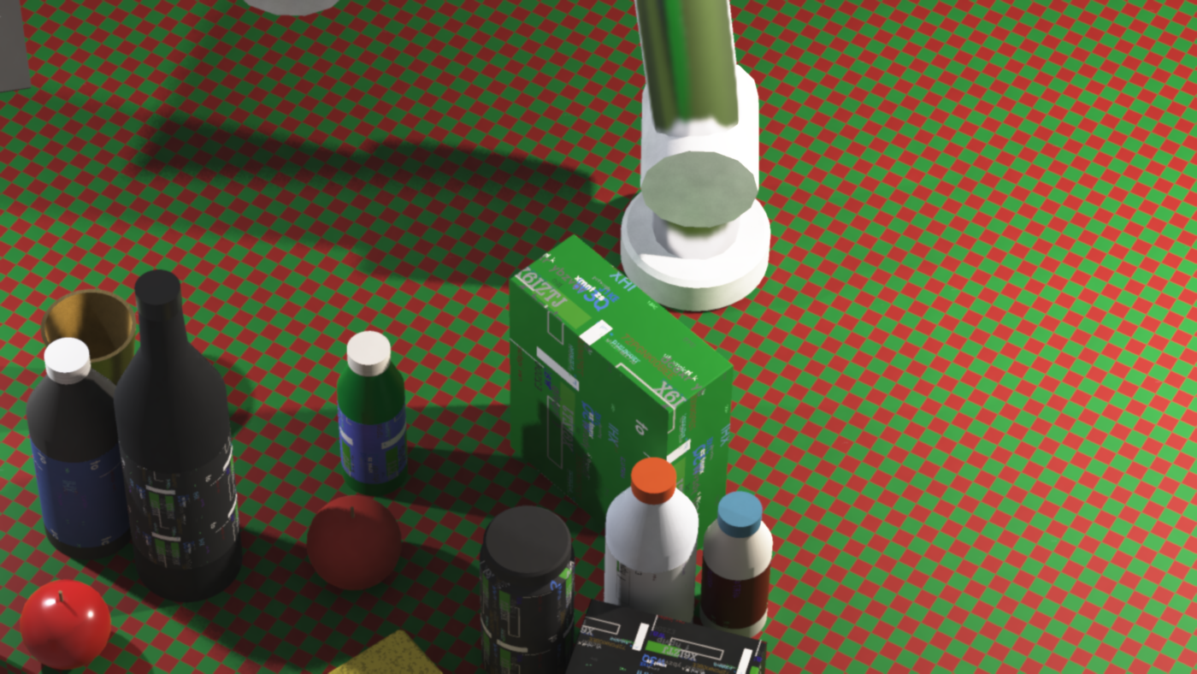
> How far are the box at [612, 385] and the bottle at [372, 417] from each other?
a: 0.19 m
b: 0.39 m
a
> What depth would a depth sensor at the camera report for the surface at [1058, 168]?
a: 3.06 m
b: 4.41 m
a
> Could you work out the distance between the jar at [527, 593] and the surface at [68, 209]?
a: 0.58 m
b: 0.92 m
a
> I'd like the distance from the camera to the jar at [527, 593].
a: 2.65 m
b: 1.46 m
a
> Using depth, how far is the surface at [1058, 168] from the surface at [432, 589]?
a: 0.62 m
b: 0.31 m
a
